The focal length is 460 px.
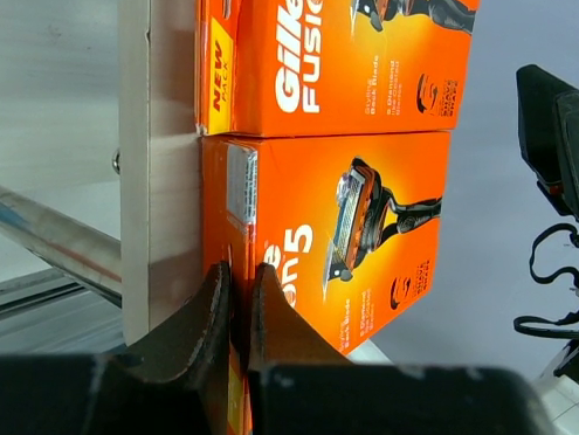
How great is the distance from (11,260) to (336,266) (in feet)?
1.296

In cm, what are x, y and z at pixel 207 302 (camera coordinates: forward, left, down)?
(10.4, 1.9, 1.9)

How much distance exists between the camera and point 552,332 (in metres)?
0.419

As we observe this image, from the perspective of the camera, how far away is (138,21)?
122 mm

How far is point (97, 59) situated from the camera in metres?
0.404

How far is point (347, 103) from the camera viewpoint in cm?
16.9

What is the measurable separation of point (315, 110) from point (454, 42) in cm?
12.6

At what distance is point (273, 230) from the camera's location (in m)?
0.147

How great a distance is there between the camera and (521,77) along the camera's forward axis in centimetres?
34.8

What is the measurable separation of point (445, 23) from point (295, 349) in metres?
0.200

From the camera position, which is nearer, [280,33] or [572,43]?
[280,33]

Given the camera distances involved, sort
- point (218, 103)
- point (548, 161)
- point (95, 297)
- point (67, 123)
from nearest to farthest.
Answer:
point (218, 103)
point (548, 161)
point (67, 123)
point (95, 297)

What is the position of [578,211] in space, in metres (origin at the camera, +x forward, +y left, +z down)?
(0.310, -0.190, -0.004)

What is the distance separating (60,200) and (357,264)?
15.15 inches

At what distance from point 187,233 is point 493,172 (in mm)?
682

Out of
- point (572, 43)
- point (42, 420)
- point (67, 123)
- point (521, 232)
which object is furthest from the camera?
point (521, 232)

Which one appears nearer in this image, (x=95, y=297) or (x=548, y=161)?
(x=548, y=161)

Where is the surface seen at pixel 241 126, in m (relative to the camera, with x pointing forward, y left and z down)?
(0.133, 0.014, -0.026)

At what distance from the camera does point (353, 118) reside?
0.571 feet

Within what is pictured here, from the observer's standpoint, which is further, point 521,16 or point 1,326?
point 521,16

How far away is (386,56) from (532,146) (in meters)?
0.232

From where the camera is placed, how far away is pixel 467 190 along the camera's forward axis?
757 millimetres

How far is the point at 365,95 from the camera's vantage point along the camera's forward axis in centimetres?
17.9
